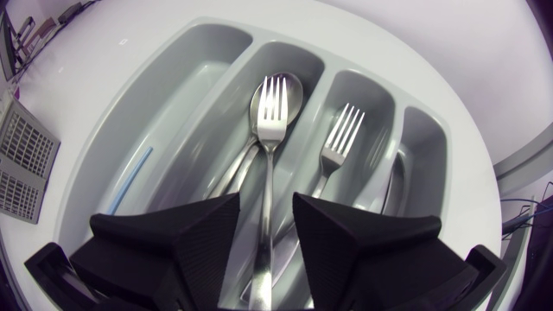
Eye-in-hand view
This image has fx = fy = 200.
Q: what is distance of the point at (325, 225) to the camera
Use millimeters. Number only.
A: 79
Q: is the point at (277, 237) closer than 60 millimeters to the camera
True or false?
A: False.
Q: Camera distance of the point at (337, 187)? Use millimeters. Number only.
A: 156
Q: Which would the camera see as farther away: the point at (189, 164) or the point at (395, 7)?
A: point at (395, 7)
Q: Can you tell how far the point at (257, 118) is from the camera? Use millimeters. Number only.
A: 159
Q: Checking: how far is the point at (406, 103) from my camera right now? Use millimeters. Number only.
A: 133
